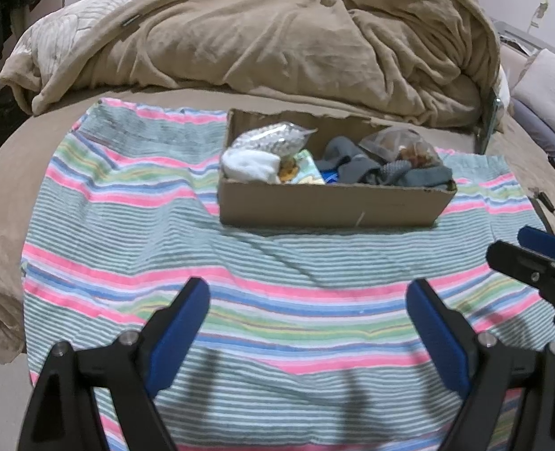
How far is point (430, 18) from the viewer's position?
0.395 m

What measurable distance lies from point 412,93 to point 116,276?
0.631 meters

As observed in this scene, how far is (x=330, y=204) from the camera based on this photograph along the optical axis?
251mm

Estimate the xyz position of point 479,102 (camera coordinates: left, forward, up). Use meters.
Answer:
(-0.560, 0.552, 0.342)

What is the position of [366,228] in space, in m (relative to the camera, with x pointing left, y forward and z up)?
(-0.097, 0.288, -0.003)

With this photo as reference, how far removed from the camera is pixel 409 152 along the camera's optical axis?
284mm

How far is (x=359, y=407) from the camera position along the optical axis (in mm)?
159

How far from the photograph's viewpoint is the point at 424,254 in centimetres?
27.7

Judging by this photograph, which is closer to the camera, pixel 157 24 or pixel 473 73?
pixel 157 24

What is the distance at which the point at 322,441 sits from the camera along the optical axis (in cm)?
14.8

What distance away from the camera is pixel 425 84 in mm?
509

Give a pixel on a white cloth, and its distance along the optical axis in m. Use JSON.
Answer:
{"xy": [247, 166], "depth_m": 0.223}

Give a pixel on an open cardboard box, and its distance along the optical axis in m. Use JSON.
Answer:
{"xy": [329, 205], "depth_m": 0.253}

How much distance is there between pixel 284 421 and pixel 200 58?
56.6cm

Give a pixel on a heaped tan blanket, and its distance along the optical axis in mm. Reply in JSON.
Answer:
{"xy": [284, 36], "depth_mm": 444}

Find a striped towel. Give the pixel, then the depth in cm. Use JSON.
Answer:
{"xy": [263, 278], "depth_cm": 24.7}

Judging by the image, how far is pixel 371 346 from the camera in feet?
0.694

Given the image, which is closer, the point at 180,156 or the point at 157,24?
the point at 180,156

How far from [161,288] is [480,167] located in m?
0.574

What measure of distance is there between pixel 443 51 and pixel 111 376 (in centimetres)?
72.5
